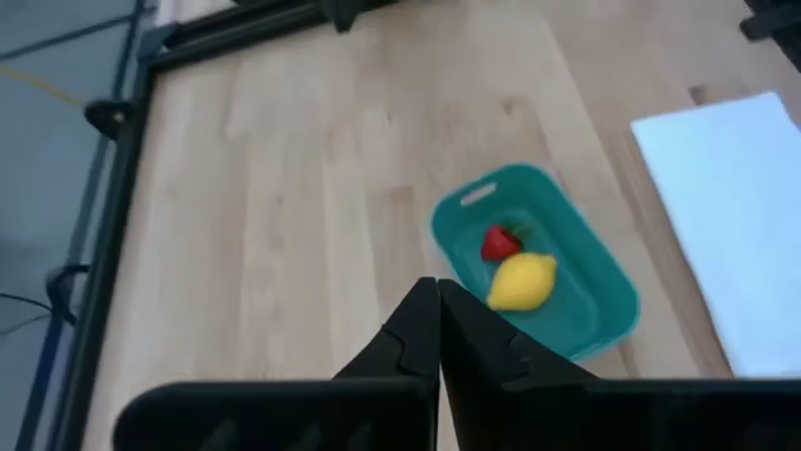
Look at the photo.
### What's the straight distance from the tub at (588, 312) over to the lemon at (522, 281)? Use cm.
Somewhere around 6.5 cm.

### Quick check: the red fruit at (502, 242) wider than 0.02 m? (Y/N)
Y

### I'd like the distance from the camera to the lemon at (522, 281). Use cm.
30.8 cm, roughly.

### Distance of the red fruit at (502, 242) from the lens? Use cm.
Close to 33.3 cm.

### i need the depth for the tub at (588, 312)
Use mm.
Roughly 321 mm from the viewpoint.

